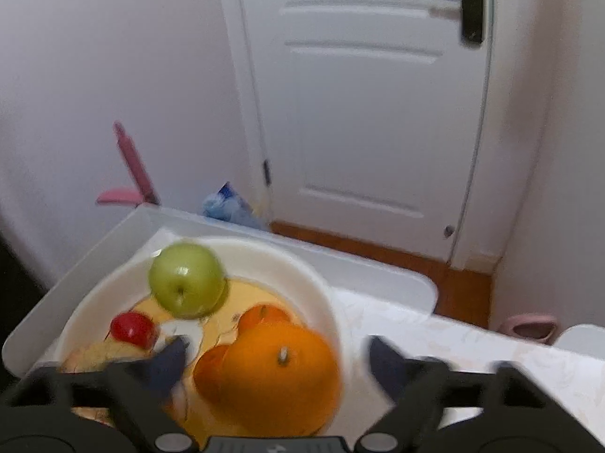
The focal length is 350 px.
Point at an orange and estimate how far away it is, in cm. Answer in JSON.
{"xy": [282, 385], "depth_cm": 14.4}
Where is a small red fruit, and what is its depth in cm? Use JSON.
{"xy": [135, 329], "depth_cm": 22.3}
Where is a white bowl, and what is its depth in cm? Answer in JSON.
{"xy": [247, 259], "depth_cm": 26.3}
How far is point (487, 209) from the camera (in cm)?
101.3
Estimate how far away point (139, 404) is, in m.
0.07
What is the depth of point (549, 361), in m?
0.19
